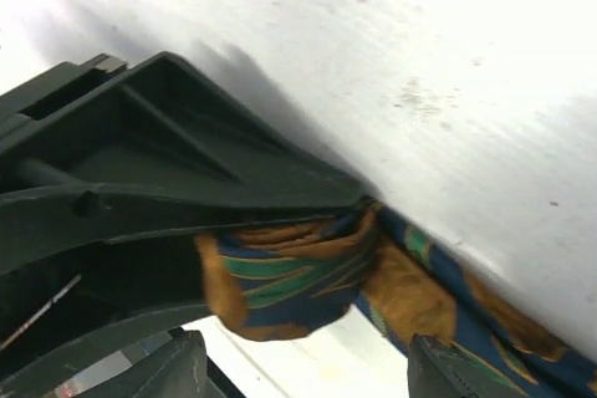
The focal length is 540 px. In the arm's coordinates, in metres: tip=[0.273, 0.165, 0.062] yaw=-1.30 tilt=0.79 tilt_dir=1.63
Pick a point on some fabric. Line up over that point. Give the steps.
Fabric: pixel (287, 275)
Spot straight below the gripper: (400, 271)
Offset right in the picture ≈ -0.018 m
Offset up in the picture ≈ 0.007 m
Picture right, in the arm's axes = (cos(yaw), sin(yaw)) = (cos(-1.30), sin(-1.30)) = (0.267, -0.964)
Picture up, in the arm's axes = (-sin(yaw), cos(yaw)) = (0.964, 0.267)
Move = offset right × picture right + offset up × picture up = -0.018 × (0.267, -0.964) + 0.007 × (0.964, 0.267) = (0.002, 0.019) m
Goal = tip + move = (0.273, 0.165) + (0.002, 0.019) = (0.275, 0.184) m
Distance to move = √(0.002² + 0.019²) = 0.019 m
Lined up before the move (within 0.02 m)? 0.019 < 0.02, so yes
